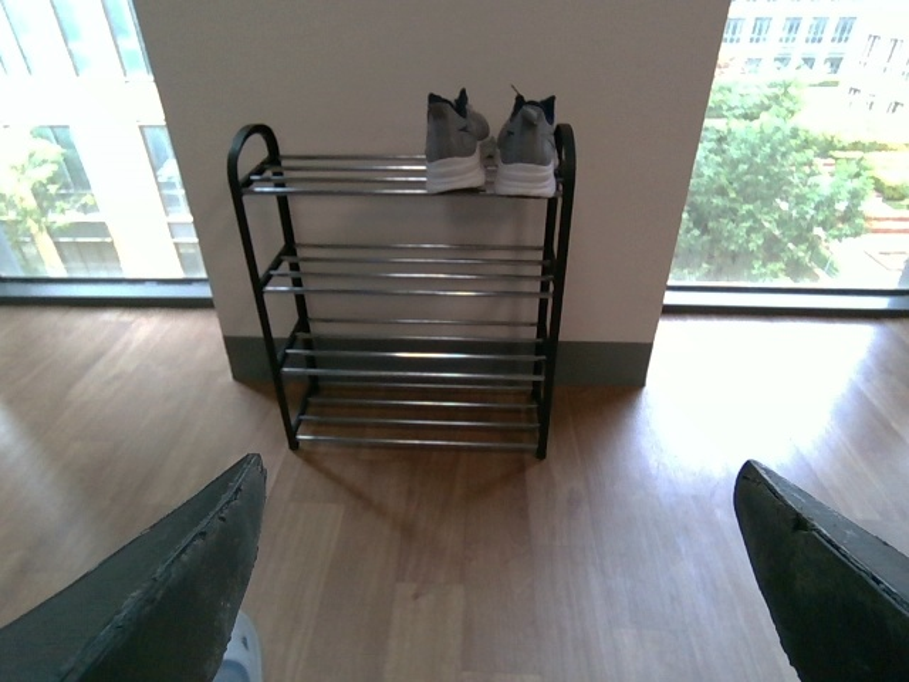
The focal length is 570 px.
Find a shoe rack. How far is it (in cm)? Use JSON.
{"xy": [395, 397], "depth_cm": 117.9}
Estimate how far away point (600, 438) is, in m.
1.09
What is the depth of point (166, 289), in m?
1.55
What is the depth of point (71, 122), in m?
1.35
